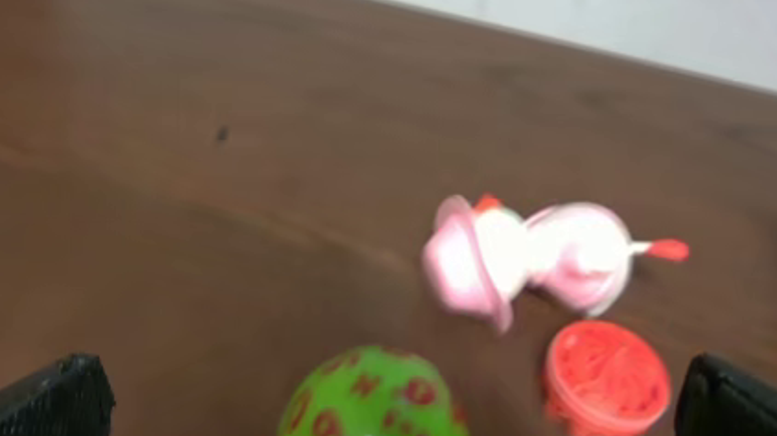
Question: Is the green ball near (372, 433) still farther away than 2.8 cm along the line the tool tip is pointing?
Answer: yes

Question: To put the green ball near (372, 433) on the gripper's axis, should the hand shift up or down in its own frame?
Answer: down

